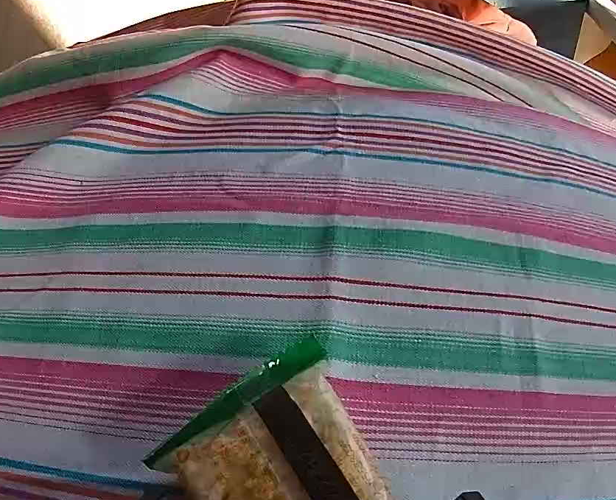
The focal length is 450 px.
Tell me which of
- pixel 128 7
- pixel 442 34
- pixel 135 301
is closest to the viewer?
pixel 135 301

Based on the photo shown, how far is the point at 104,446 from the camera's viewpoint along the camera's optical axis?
0.400ft

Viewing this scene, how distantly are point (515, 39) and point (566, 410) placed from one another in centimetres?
25.3

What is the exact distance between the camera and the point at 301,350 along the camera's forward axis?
13.8 centimetres

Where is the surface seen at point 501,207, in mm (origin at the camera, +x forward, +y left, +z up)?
(189, -85, 23)

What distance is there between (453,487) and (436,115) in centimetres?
18.4

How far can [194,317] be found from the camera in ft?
0.499

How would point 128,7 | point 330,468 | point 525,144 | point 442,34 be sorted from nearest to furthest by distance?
1. point 330,468
2. point 525,144
3. point 442,34
4. point 128,7

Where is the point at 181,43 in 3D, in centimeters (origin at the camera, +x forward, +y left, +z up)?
(21.9, 6.5, 11.5)

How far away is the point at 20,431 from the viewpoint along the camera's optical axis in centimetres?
12.3

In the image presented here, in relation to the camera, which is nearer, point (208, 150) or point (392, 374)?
point (392, 374)

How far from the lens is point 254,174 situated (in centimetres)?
19.7

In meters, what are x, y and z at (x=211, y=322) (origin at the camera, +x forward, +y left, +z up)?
(0.151, 0.033, -0.024)

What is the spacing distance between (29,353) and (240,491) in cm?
10.2

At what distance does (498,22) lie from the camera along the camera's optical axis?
48.8cm

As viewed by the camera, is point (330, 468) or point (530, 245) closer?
point (330, 468)

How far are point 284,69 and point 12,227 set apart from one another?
0.524 ft

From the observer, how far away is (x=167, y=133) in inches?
8.53

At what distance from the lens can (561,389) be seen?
0.442 feet

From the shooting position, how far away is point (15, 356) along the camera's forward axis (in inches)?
5.57

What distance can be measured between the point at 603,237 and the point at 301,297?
0.145 metres

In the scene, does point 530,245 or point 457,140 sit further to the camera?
point 457,140

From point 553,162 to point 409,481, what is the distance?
18.2cm
